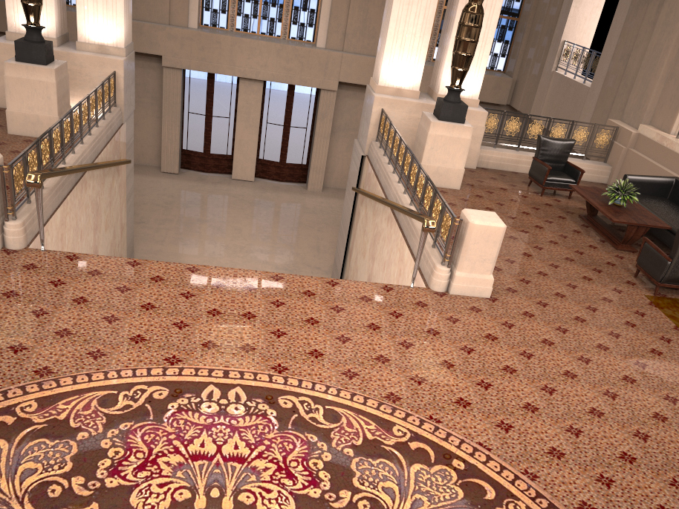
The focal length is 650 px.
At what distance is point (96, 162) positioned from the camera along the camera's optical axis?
853 cm

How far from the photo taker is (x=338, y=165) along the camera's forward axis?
62.4 feet

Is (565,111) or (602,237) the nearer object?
(602,237)

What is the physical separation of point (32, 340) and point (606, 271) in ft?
21.4

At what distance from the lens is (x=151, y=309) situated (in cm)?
563

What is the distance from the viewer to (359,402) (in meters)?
4.87

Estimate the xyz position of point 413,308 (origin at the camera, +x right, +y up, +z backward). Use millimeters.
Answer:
(726, -531, -6425)

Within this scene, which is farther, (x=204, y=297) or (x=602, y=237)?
(x=602, y=237)

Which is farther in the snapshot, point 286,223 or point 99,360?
point 286,223

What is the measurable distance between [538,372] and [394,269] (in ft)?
9.89

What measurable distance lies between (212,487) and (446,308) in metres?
3.39

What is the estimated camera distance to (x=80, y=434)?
407cm

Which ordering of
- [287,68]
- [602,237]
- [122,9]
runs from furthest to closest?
[287,68]
[122,9]
[602,237]

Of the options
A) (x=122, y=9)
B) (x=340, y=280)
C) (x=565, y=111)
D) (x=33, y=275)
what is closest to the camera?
(x=33, y=275)

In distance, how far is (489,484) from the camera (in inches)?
167

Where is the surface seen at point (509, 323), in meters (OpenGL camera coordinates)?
(1.67, -0.69, -6.44)

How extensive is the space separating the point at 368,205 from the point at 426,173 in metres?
2.74

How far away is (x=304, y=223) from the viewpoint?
16.3 m

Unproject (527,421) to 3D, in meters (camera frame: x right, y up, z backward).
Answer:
(1.45, -1.29, -4.97)

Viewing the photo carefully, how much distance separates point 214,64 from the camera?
17.0 meters

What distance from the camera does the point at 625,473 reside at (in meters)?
4.57

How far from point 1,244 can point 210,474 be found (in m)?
3.63

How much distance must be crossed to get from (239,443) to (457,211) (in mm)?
5969
